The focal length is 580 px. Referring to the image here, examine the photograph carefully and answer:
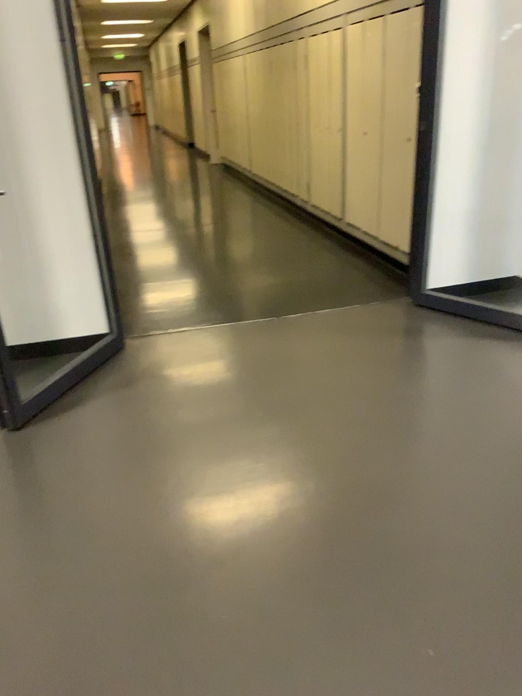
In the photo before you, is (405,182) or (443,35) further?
(405,182)

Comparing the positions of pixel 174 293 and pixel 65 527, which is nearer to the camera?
pixel 65 527

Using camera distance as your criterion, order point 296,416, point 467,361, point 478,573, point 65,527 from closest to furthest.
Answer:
point 478,573
point 65,527
point 296,416
point 467,361

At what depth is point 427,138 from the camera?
11.6 ft

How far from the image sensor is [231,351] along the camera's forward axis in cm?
333

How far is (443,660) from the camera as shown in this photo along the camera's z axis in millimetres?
1490

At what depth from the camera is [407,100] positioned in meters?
3.95

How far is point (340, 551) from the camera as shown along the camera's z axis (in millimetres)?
1858

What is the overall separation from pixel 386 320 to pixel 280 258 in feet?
5.01

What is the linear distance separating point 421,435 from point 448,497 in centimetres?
41

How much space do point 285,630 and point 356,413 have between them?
3.91 feet

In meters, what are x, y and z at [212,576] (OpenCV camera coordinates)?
(-0.15, 0.73, 1.79)

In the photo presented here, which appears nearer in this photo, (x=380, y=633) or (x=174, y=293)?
(x=380, y=633)

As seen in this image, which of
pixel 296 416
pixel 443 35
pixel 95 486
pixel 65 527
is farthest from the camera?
pixel 443 35

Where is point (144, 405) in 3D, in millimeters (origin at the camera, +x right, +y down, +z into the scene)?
(-556, 311, 2795)

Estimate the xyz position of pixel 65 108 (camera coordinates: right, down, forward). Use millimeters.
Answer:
(-981, -1168, 2932)

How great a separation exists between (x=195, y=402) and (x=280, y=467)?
671mm

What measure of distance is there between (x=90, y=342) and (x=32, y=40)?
5.21 feet

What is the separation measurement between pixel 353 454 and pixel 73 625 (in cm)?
120

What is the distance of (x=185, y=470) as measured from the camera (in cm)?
230

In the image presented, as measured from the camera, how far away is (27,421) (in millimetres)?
2664

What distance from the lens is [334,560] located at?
5.99 ft

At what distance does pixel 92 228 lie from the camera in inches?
126
